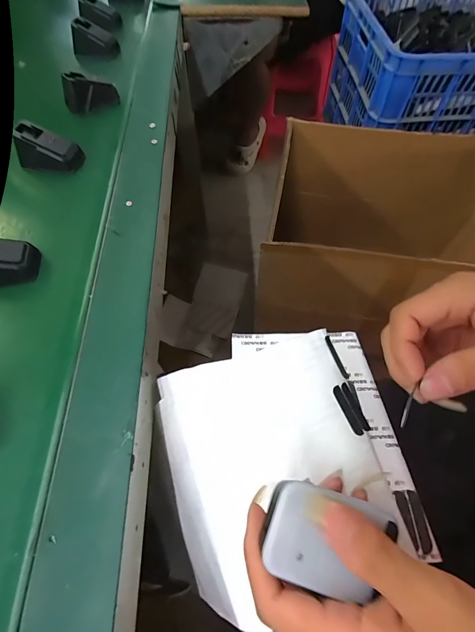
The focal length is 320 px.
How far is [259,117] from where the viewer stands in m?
1.322

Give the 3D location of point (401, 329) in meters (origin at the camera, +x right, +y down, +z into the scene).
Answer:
(0.104, 0.009, 0.204)

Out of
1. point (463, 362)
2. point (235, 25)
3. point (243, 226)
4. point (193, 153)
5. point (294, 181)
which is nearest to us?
point (463, 362)

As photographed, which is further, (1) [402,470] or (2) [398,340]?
(1) [402,470]

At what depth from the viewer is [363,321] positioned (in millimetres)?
650

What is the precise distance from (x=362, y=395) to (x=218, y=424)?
0.118 m

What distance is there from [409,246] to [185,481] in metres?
0.870

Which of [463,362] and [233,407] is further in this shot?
[233,407]

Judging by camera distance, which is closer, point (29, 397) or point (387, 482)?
point (387, 482)

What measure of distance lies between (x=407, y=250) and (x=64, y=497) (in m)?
0.947

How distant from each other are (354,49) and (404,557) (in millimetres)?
978

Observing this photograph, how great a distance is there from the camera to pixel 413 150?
0.649m

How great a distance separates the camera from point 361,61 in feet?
2.396

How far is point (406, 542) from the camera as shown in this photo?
0.698ft

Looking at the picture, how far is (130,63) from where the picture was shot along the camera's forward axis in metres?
0.534

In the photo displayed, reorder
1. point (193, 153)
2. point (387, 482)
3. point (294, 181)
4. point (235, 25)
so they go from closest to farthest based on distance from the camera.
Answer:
point (387, 482) → point (235, 25) → point (294, 181) → point (193, 153)

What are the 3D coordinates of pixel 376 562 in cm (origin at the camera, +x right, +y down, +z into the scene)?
(6.2, 11.0, 14.3)

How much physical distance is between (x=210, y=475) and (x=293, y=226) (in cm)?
80.1

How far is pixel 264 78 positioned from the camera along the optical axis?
1.114 m

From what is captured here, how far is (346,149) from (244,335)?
592 millimetres

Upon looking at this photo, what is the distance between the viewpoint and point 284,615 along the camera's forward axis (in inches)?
5.68

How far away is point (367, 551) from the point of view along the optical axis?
0.477 feet

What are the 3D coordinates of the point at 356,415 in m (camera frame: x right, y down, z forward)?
(0.088, 0.074, 0.240)
